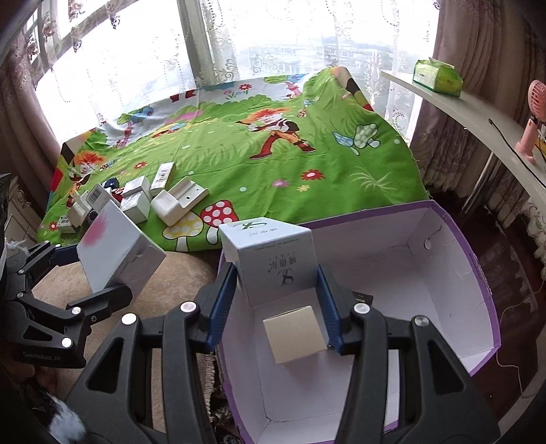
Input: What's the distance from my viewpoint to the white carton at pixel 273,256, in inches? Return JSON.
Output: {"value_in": 4.0}
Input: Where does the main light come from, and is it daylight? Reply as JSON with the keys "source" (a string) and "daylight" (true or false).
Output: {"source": "window", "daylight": true}
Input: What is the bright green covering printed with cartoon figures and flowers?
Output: A tablecloth
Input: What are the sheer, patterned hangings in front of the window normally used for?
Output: Screening the window and softening daylight
